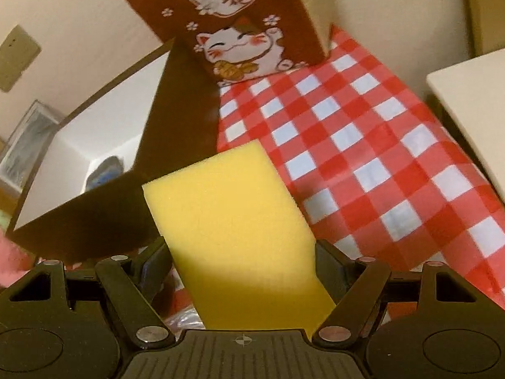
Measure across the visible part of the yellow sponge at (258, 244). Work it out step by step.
Actual size ≈ 6.1 cm
Opposite edges: (182, 280), (306, 223)
Size in pixels = √((306 − 182)² + (280 − 223)²) = 136 px
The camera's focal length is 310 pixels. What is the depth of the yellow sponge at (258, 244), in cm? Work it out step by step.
Distance from the camera = focal length × actual size ÷ size in pixels = 310 × 6.1 ÷ 136 = 13.9 cm
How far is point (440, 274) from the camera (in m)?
0.075
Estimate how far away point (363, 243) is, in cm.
24.1
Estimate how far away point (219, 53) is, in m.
0.432
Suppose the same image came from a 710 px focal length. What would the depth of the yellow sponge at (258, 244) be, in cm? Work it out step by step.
Distance from the camera = focal length × actual size ÷ size in pixels = 710 × 6.1 ÷ 136 = 31.8 cm
